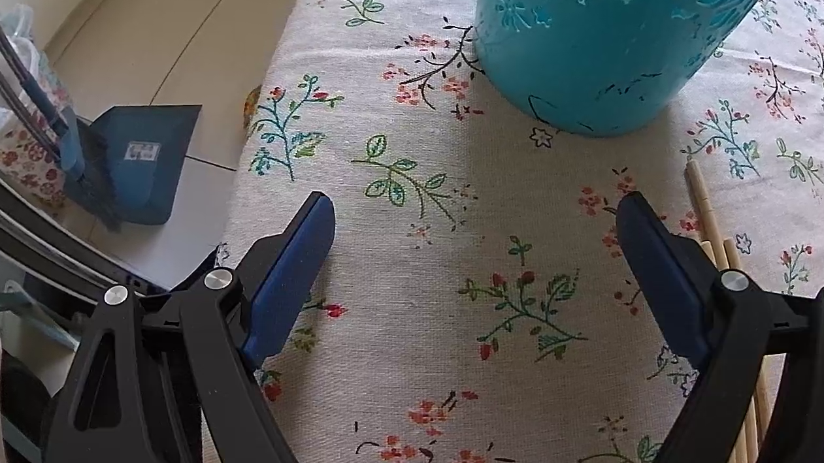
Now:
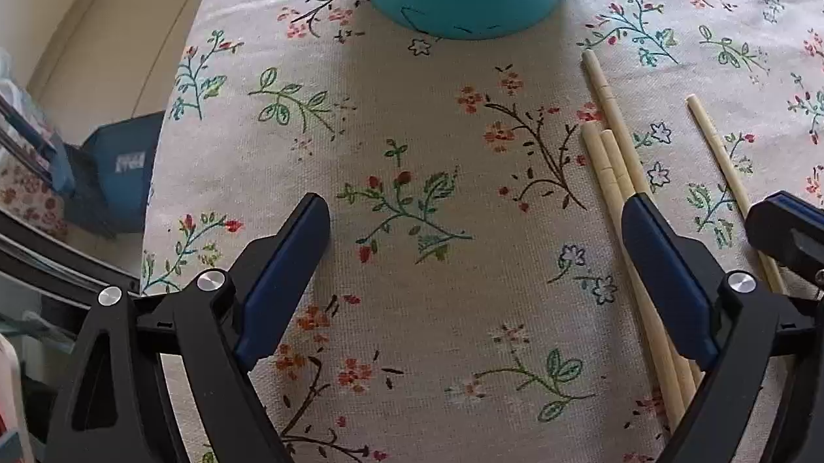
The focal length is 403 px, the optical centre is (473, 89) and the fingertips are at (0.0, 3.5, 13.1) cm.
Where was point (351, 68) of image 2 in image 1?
[470, 150]
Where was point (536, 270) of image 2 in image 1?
[638, 367]
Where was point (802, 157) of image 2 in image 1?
out of view
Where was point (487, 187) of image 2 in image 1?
[603, 290]
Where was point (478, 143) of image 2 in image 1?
[597, 246]
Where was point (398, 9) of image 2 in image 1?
[525, 96]
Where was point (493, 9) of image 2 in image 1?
[621, 113]
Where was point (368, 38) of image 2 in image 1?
[487, 119]
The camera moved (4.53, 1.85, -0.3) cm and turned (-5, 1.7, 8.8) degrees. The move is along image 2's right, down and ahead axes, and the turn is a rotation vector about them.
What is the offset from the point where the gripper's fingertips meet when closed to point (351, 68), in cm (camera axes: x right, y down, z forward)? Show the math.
Match in image 1: (470, 150)
Lens distortion: small
Without the rotation = (470, 150) rotated by (5, -1.7, -8.8) degrees = (465, 115)
Shift in x = 465 - 351 = 114 px
Pixels from centre = 465 - 473 = -8 px
Depth = (focal length * move right - pixels from centre * move ahead) / shift = (403 * 4.53 - (-8) * (-0.3)) / 114 = (1825.59 - 2.4) / 114 = 1823.19 / 114 = 16.0 cm
Right of the camera ~ -5.1 cm
Down from the camera ~ -0.9 cm
From the fingertips = (right, down, depth) - fingertips = (-5.1, -0.9, 16.0) - (0.0, 3.5, 13.1) = (-5.1, -4.4, 2.9) cm
Between the fingers? no
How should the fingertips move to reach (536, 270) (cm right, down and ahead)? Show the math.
Match in image 1: (638, 367)
Lens distortion: too large to triangulate
Depth ~ 11.3 cm
Right of the camera ~ 1.9 cm
Down from the camera ~ 5.5 cm
From the fingertips = (right, down, depth) - fingertips = (1.9, 5.5, 11.3) - (0.0, 3.5, 13.1) = (1.9, 2.0, -1.8) cm
Between the fingers? maybe
